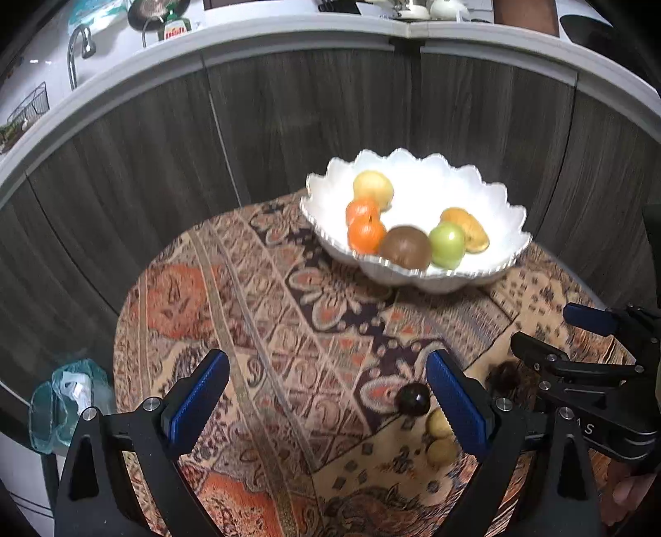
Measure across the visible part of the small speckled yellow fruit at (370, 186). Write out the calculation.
Actual span ~ 6.0 cm
Opposite edges: (354, 179), (393, 197)
Span in the image = sqrt((393 - 354)**2 + (197 - 179)**2) = 43 px
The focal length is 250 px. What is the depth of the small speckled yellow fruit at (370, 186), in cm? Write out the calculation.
Distance = focal length * actual span / span in the image = 250 * 6.0 / 43 = 34.9 cm
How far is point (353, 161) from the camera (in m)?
0.540
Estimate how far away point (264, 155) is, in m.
0.440
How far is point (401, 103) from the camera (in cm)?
48.4
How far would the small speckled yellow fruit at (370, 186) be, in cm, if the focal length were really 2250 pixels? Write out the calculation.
Distance = focal length * actual span / span in the image = 2250 * 6.0 / 43 = 314.0 cm
